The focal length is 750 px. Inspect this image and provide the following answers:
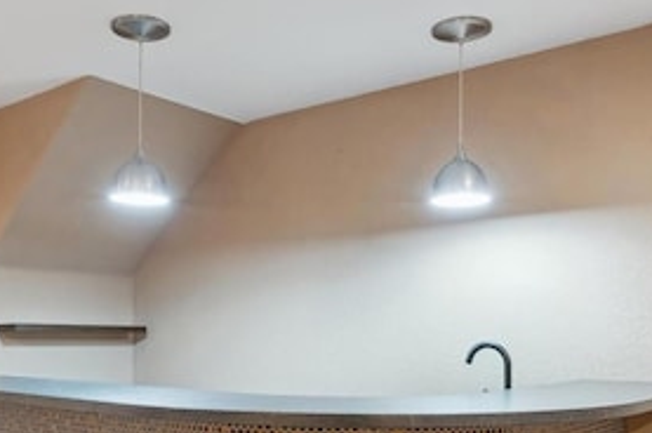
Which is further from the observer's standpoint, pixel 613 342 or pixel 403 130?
pixel 403 130

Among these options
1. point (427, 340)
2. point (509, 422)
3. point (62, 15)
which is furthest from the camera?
point (427, 340)

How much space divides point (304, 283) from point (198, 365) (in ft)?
2.86

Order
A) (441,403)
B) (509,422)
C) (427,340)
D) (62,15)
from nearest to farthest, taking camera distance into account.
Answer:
(509,422) < (441,403) < (62,15) < (427,340)

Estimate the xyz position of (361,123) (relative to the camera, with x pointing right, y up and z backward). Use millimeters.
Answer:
(161, 432, -3768)

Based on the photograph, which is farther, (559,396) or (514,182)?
(514,182)

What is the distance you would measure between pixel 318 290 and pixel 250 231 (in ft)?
1.87

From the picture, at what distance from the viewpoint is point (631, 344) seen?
112 inches

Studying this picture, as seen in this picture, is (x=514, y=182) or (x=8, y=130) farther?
(x=8, y=130)

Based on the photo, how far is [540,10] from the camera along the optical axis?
2864 mm

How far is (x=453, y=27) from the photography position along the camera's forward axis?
2960 mm

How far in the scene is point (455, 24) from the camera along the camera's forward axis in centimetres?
294

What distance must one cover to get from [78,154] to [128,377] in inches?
60.0

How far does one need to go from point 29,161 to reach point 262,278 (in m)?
1.32

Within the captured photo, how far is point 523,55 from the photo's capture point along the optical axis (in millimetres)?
3281

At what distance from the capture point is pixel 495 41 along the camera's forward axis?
3.13 metres

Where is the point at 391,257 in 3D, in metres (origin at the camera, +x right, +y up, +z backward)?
(0.30, -0.21, -3.56)

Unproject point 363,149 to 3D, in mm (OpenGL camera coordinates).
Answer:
(173, 307, -3740)

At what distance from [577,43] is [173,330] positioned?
261cm

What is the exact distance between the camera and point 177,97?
3753mm

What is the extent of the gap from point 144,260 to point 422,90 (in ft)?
6.61

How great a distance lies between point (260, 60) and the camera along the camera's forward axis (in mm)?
3283

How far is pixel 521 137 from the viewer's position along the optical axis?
325 centimetres
